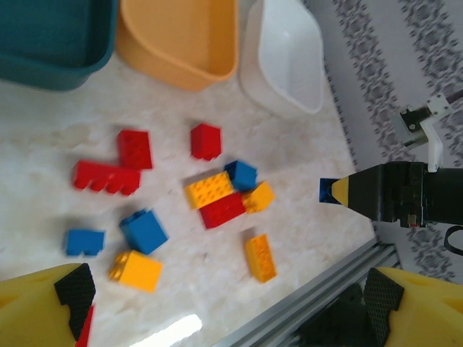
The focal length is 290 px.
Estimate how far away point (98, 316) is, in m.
0.280
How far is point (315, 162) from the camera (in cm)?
58.0
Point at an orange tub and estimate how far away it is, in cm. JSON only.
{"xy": [181, 36], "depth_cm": 43.1}
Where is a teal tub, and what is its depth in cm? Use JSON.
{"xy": [51, 43], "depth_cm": 31.0}
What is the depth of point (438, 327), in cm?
6.3
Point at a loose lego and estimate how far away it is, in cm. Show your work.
Pixel: (145, 230)
Edges: (133, 214), (154, 249)
Size in the image = √((154 − 133)² + (249 − 214)²) = 41 px
Physical size ≈ 4.3 cm
Depth = focal length × physical size ÷ size in the image = 290 × 4.3 ÷ 41 = 30.4 cm
